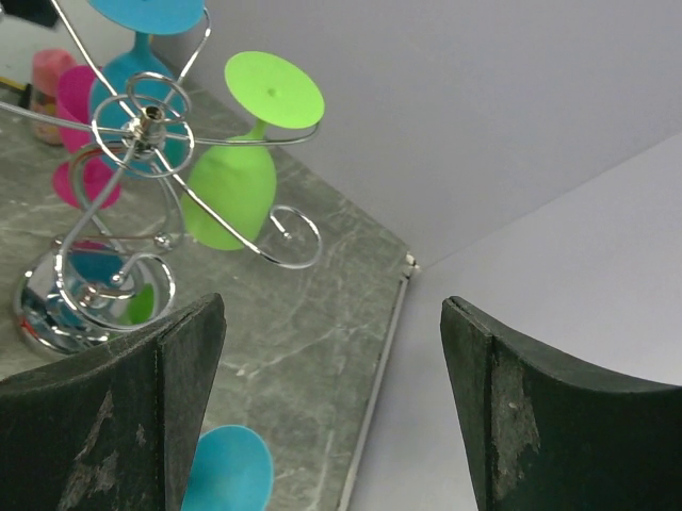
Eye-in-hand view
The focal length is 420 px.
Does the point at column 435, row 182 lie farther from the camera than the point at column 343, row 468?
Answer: Yes
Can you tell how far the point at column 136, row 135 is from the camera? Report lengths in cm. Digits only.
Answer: 24.3
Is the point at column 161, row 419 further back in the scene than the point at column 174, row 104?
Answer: No
